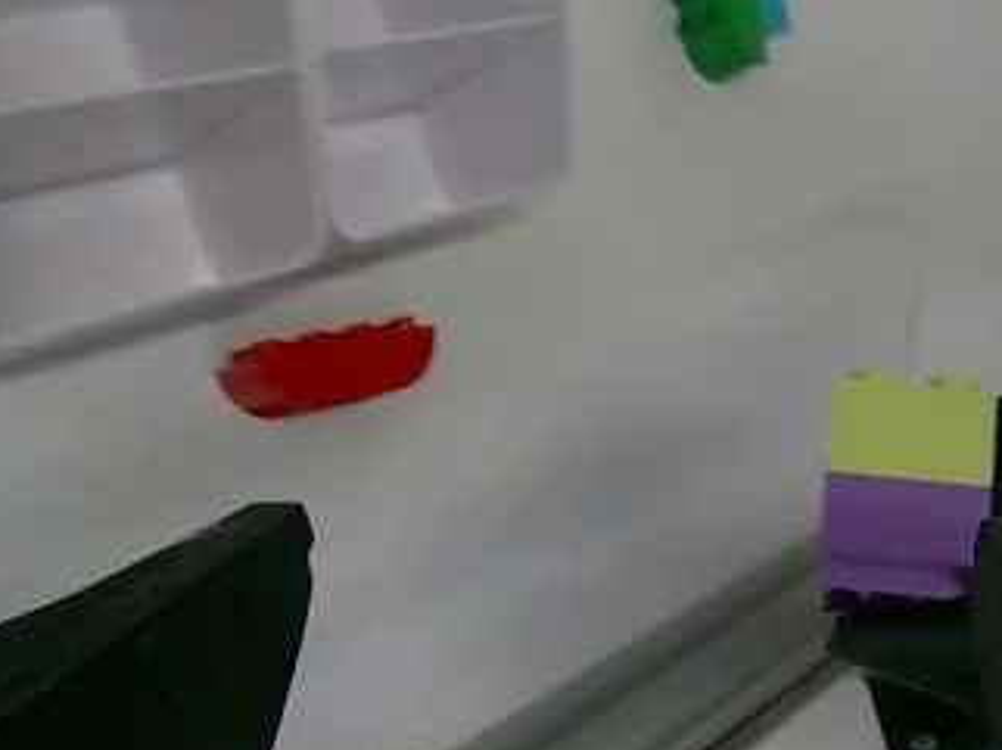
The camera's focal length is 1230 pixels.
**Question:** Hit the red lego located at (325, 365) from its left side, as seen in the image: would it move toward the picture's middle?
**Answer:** yes

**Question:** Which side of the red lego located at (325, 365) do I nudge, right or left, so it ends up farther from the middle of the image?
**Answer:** right

